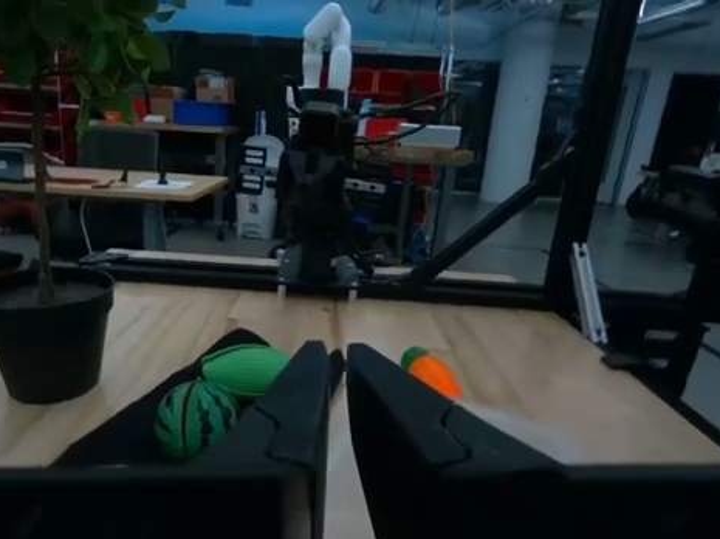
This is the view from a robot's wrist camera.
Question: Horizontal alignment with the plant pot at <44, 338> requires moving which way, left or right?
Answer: left

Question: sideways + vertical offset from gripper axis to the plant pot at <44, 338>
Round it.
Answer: 23 centimetres to the left, 14 centimetres down

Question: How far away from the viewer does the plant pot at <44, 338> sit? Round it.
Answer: 43 centimetres

